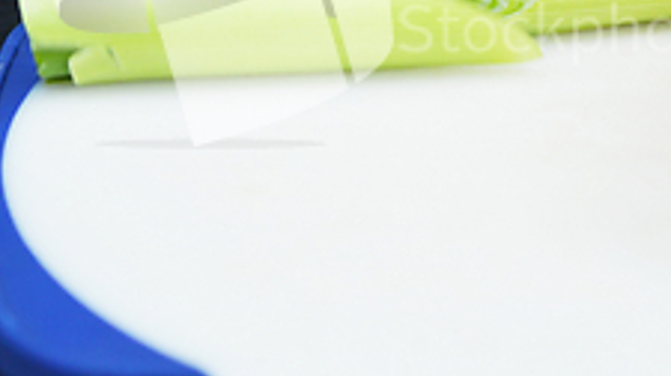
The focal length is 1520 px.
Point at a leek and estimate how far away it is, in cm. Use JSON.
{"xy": [257, 28], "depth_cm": 32.0}
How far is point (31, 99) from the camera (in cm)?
31.6
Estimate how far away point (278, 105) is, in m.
0.315
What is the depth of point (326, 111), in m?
0.311
